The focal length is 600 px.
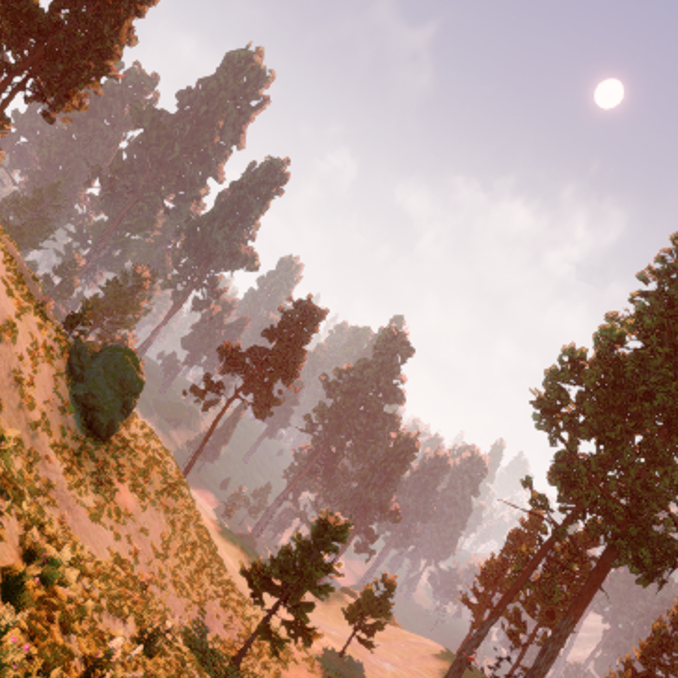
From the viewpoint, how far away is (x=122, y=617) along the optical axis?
13.4m

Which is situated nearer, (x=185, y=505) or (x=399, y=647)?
(x=185, y=505)

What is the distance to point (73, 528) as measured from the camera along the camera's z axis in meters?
18.9

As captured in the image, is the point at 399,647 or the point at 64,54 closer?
the point at 64,54

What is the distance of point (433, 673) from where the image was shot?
1879 inches

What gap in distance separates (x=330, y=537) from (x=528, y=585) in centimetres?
1719

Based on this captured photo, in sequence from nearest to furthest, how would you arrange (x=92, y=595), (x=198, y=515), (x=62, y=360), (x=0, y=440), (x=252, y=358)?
(x=0, y=440) < (x=92, y=595) < (x=62, y=360) < (x=198, y=515) < (x=252, y=358)

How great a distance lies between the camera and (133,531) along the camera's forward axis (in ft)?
80.5

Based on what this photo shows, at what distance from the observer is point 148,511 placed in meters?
27.1

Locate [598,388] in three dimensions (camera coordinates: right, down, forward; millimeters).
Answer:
(15908, 3091, 36203)

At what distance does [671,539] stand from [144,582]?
87.1 feet

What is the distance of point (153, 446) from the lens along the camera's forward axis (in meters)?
32.0

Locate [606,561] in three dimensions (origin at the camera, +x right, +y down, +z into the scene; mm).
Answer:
(15941, 13323, 34955)

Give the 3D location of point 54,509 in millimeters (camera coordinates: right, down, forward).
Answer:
(-8693, 5260, 18203)

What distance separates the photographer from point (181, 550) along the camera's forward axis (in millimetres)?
29740

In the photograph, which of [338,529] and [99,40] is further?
[99,40]

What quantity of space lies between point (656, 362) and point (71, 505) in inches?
1156

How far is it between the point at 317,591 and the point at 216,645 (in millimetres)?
5779

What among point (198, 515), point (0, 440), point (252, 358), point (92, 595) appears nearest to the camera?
point (0, 440)

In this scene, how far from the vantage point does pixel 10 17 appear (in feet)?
133

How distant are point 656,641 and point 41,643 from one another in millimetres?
50795

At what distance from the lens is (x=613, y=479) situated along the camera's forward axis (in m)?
36.0

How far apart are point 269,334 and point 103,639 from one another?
2052 inches
